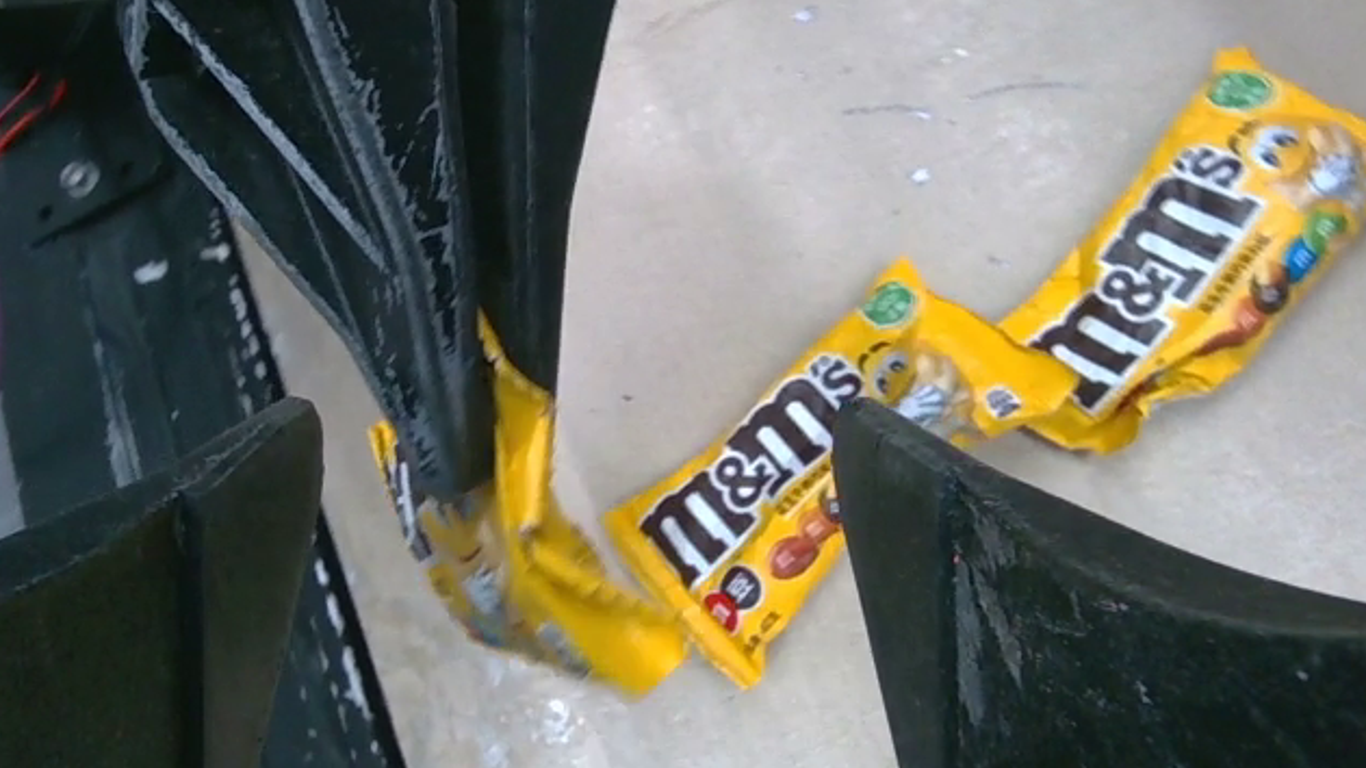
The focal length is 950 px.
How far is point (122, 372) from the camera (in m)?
0.36
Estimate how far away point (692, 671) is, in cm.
28.6
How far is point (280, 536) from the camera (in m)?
0.13
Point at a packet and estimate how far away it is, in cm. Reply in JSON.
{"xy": [1276, 172], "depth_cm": 25.3}
